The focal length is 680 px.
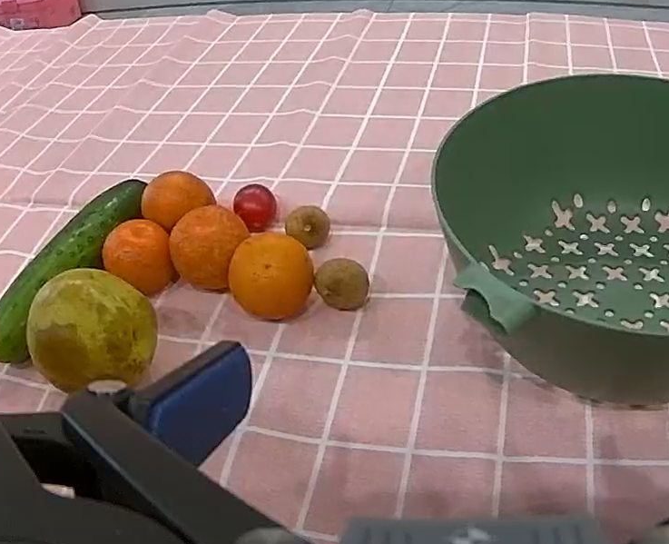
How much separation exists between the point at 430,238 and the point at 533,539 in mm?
332

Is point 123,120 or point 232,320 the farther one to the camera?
point 123,120

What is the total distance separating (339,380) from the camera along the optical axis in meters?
0.320

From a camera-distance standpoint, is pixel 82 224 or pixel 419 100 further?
pixel 419 100

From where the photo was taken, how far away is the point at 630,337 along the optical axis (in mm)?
210

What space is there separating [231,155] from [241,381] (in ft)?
1.179

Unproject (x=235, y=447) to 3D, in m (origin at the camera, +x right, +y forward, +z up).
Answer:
(-0.047, 0.300, -0.079)

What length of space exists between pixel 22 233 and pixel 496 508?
360 millimetres

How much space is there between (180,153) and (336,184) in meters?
0.136

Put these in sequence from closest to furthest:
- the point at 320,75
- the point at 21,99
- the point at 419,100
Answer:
the point at 419,100
the point at 320,75
the point at 21,99

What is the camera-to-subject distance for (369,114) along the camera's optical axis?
0.501 m

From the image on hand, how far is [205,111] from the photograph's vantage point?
0.539 m

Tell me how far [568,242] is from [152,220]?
0.241 m

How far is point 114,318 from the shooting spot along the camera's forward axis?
300 millimetres

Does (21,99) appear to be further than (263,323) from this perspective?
Yes

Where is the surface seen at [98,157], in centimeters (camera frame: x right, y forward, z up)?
(-18.8, 50.6, 8.3)

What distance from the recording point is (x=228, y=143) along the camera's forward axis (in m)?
0.498

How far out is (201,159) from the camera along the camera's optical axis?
1.588 feet

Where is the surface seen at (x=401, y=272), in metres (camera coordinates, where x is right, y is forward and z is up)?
(0.036, 0.367, 0.000)

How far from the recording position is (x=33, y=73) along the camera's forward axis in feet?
2.193

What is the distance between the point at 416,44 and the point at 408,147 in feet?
0.570

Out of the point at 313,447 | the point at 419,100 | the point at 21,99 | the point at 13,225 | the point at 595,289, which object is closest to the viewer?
the point at 313,447

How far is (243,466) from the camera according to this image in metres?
0.292
